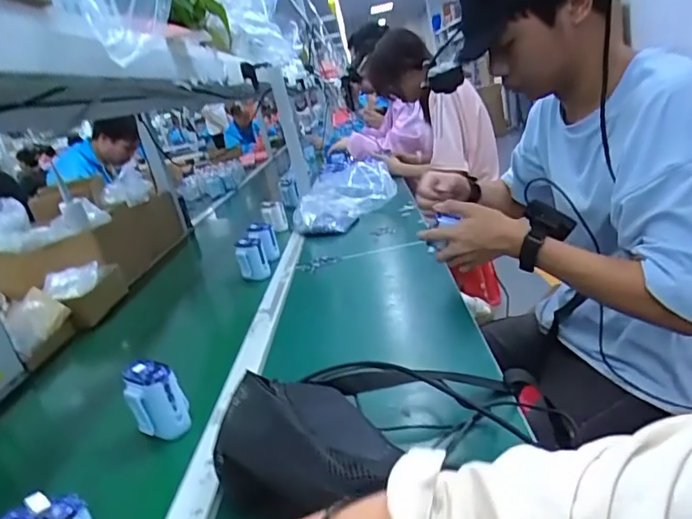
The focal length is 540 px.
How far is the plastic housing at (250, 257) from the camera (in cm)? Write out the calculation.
Edge pixels: (245, 238), (259, 281)
Physical size: about 9.7 cm
Size in pixels = sqrt((259 - 245)^2 + (281 - 238)^2) = 45 px
Depth = focal length * physical size / size in pixels = 540 * 9.7 / 45 = 116.4 cm
